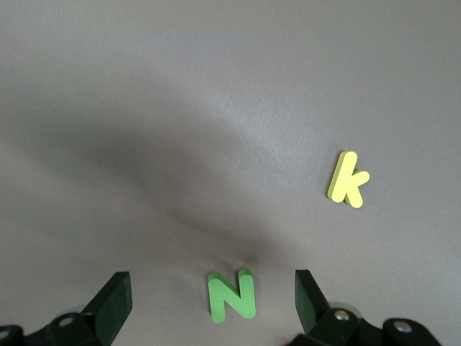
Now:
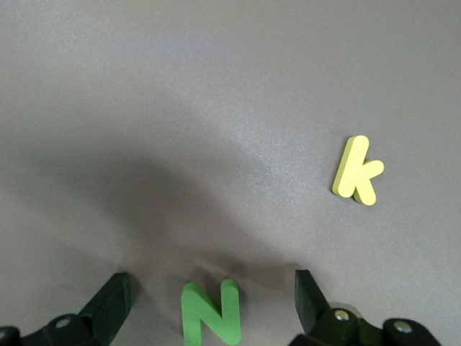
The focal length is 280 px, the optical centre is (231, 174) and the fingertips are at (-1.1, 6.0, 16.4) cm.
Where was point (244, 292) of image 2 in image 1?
[257, 277]
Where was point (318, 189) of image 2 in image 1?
[315, 195]
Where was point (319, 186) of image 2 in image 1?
[316, 192]
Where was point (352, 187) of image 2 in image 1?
[343, 194]
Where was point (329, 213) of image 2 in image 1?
[325, 214]
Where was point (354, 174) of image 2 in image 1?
[344, 183]
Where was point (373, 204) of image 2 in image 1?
[361, 206]
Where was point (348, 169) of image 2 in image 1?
[340, 179]
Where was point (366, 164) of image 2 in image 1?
[355, 175]
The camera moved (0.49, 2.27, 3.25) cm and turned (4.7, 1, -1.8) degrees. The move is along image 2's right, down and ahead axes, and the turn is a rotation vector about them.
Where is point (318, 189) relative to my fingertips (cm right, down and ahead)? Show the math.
In image 1: (315, 195)
Lens distortion: small
Without the rotation = (315, 195) rotated by (-4.7, -1, 1.8) degrees = (309, 221)
Shift in y = 221 - 189 = 32 px
Pixels from centre = 221 - 174 = 47 px
Depth = (focal length × move down - pixels from centre × move ahead) / shift = (280 × 2.27 - 47 × 3.25) / 32 = (635.6 - 152.75) / 32 = 482.85 / 32 = 15.1 cm
Right of the camera = (x - centre x) × depth / focal length = (318 - 231) × 15.1 / 280 = 4.7 cm
Down from the camera = (y - centre y) × depth / focal length = (189 - 174) × 15.1 / 280 = 0.8 cm
From the fingertips = (right, down, depth) - fingertips = (4.7, 0.8, 15.1) - (-1.1, 6.0, 16.4) = (5.8, -5.2, -1.3) cm
Would closing now pinch that exact spot? no
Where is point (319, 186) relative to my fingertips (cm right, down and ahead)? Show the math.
In image 1: (316, 192)
Lens distortion: small
Without the rotation = (316, 192) rotated by (-4.7, -1, 1.8) degrees = (310, 218)
Shift in y = 218 - 186 = 32 px
Pixels from centre = 218 - 174 = 44 px
Depth = (focal length × move down - pixels from centre × move ahead) / shift = (280 × 2.27 - 44 × 3.25) / 32 = (635.6 - 143) / 32 = 492.6 / 32 = 15.4 cm
Right of the camera = (x - centre x) × depth / focal length = (319 - 231) × 15.4 / 280 = 4.8 cm
Down from the camera = (y - centre y) × depth / focal length = (186 - 174) × 15.4 / 280 = 0.7 cm
From the fingertips = (right, down, depth) - fingertips = (4.8, 0.7, 15.4) - (-1.1, 6.0, 16.4) = (5.9, -5.3, -1.0) cm
Would closing now pinch that exact spot? no
